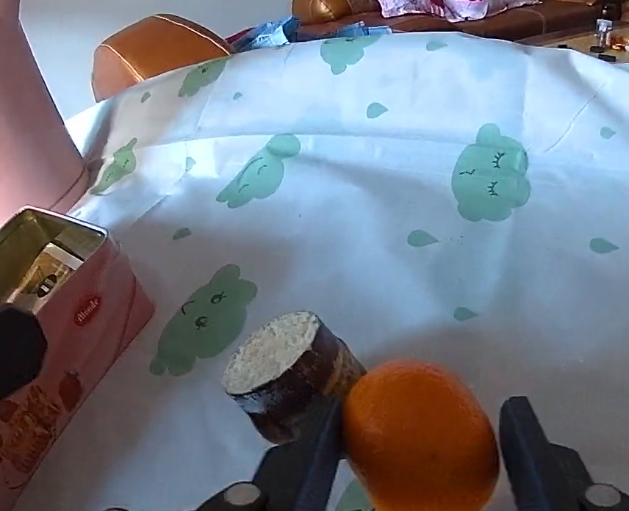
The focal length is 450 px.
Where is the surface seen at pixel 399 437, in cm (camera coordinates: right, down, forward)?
(1.8, 4.1, 9.4)

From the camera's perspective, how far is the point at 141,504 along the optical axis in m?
0.140

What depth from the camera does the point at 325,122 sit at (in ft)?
0.951

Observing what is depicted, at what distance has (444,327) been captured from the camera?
0.163m

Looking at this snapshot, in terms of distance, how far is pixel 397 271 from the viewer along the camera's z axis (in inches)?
7.58

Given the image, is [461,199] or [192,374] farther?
[461,199]

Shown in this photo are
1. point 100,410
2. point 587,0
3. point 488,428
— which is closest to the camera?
point 488,428

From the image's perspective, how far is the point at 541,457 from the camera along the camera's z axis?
78mm

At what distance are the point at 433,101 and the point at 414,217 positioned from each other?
0.289ft

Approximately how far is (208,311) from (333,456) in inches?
4.95

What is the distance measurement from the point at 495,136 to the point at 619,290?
4.67 inches

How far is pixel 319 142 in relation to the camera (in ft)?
0.932

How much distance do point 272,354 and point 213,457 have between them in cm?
5.3

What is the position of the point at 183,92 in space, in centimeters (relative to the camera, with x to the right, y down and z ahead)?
(-11.8, -13.9, 36.2)

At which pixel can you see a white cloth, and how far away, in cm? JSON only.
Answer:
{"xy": [561, 169], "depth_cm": 21.4}

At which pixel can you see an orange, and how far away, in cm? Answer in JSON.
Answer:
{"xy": [422, 446], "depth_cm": 9.2}

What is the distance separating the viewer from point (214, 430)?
158 millimetres

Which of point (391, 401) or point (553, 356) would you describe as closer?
point (391, 401)

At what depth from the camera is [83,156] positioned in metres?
0.429
